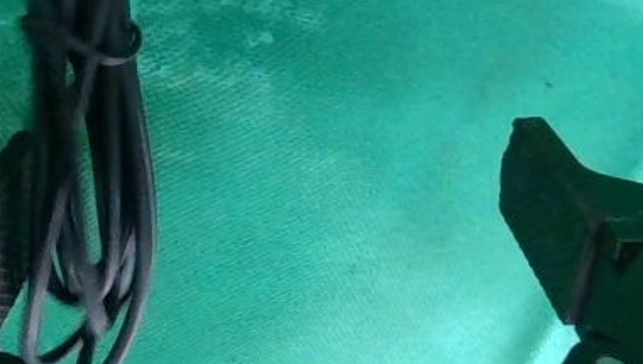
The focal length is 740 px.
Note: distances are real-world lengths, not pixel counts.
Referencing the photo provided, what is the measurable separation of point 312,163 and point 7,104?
6.9 centimetres

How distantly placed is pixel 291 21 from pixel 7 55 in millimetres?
58

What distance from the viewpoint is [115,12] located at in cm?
13.2

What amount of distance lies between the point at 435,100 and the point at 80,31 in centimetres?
8.4

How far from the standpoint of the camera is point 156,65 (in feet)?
0.478

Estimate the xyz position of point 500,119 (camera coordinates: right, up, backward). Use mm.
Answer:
(43, 16, -187)

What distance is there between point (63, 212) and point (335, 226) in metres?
0.068

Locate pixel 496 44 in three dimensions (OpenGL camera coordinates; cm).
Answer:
(4.0, 3.2, -17.4)

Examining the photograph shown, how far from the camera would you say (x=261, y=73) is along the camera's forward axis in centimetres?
15.5

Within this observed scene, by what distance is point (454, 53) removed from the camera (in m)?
0.171

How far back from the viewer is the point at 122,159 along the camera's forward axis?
0.147 meters

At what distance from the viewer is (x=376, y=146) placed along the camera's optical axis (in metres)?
0.176

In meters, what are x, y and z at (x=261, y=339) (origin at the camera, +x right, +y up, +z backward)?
(-0.016, -0.040, -0.194)

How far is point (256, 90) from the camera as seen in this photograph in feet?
0.515

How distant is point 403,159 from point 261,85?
0.043 m

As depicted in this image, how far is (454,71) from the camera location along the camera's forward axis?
174 millimetres

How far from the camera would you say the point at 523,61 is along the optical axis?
0.589ft

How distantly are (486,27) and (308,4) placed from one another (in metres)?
0.045
